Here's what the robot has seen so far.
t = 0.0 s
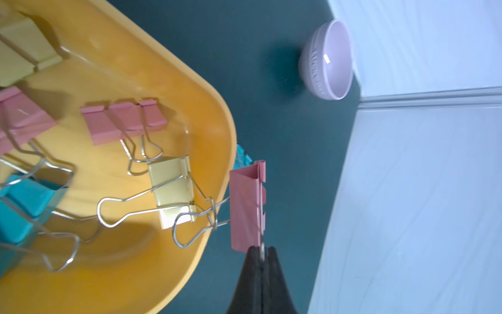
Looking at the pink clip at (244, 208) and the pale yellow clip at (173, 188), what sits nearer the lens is the pink clip.
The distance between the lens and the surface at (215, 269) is 254 mm.
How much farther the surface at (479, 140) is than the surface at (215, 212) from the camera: 259 mm.
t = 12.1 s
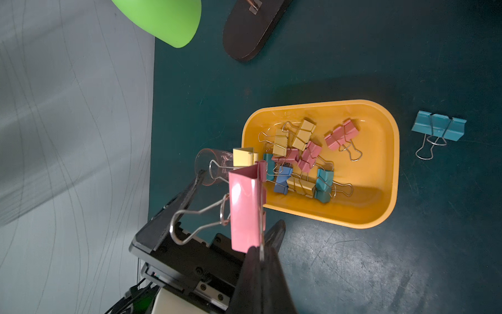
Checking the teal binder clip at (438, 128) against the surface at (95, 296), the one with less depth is the teal binder clip at (438, 128).
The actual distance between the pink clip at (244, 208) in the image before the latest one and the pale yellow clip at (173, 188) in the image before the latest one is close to 95 mm.
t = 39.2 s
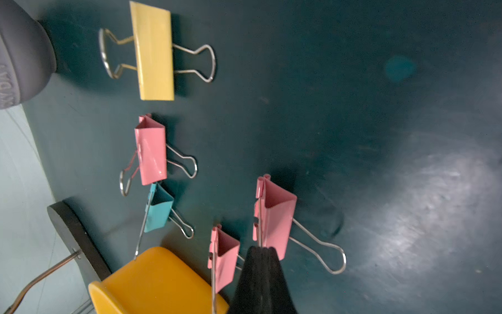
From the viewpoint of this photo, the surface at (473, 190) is 74 mm away.
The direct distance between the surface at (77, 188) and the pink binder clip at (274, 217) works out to 392 mm.
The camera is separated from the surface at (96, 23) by 163 mm.
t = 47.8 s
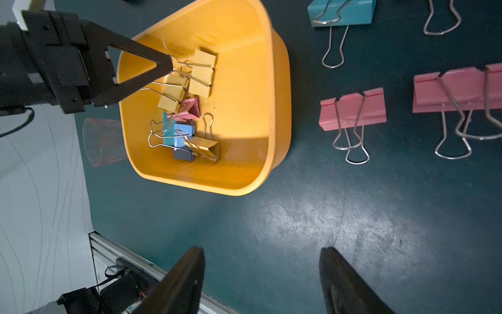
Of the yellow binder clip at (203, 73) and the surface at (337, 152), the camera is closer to the surface at (337, 152).
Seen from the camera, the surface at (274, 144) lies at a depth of 144 mm.
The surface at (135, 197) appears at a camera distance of 421 mm.
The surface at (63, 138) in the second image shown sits 515 mm from the camera.
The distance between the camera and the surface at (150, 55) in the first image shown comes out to 126 mm.
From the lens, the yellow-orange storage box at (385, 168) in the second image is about 279 mm away.
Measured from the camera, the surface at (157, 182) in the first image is 161 mm away.
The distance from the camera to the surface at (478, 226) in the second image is 229 mm.
